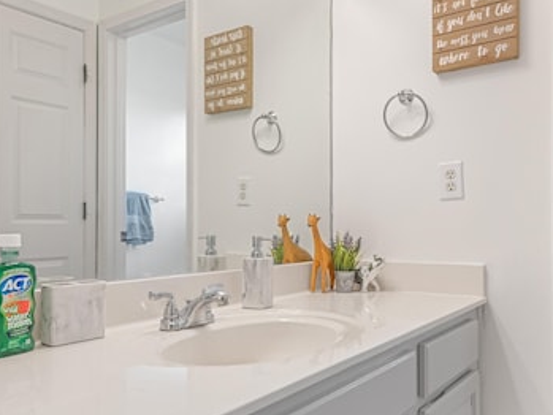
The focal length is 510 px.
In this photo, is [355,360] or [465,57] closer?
[355,360]

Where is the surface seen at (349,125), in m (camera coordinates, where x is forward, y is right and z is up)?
(1.86, 0.26, 0.29)

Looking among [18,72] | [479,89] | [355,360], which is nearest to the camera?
[355,360]

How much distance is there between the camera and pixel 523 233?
1.45 m

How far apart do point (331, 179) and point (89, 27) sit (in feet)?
3.29

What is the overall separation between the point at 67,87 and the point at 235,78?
1.99 feet

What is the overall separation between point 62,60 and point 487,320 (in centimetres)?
131

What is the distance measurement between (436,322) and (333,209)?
0.78 metres

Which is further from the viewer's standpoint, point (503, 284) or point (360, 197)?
point (360, 197)

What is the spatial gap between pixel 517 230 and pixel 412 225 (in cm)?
33

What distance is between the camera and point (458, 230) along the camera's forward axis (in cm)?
157

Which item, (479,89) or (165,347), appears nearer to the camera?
(165,347)

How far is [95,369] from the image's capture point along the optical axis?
79 centimetres

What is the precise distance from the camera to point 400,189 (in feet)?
5.61

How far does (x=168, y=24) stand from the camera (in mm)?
1357

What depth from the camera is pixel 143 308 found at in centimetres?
119

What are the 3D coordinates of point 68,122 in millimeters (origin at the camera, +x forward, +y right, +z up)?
(1104, -429, 172)

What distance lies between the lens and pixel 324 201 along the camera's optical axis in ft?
6.16

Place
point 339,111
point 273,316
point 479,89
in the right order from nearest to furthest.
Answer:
point 273,316 → point 479,89 → point 339,111

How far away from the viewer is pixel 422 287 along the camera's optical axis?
5.30ft

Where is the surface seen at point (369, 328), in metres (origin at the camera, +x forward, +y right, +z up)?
(1.08, 0.20, -0.26)

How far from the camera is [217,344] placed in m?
1.15

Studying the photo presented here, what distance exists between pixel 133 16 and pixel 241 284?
0.74 meters
